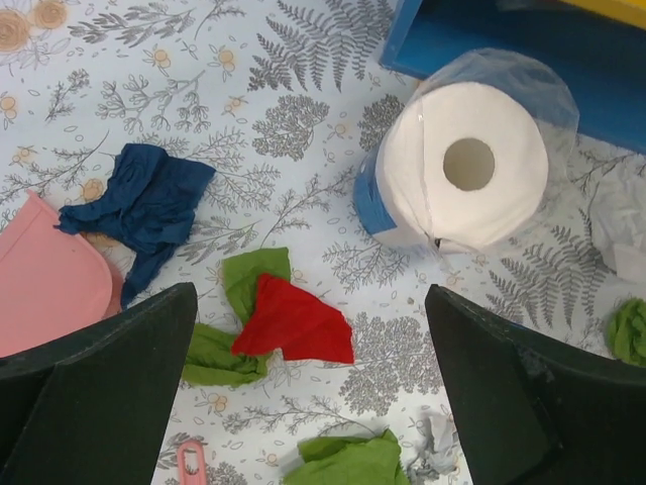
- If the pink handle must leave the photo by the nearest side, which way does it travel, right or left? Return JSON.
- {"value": "left"}
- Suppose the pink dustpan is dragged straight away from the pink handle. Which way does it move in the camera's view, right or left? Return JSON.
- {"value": "left"}
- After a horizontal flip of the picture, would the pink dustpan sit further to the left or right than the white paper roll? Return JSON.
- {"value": "right"}
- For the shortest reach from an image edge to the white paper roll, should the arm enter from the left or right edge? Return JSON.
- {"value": "right"}
